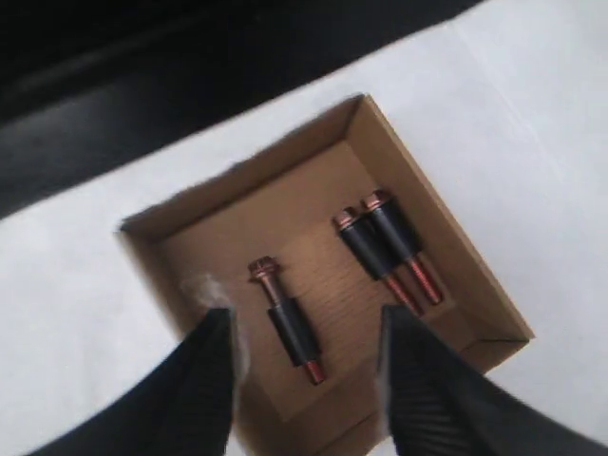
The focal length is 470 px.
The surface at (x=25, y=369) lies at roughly 27 centimetres from the camera.
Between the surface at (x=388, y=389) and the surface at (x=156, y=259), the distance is 21 centimetres.
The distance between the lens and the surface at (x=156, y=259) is 28 centimetres.
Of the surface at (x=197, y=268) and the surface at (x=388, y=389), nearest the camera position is the surface at (x=388, y=389).
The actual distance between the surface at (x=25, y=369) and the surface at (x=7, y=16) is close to 22 centimetres.
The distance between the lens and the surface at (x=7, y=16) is 31 centimetres.
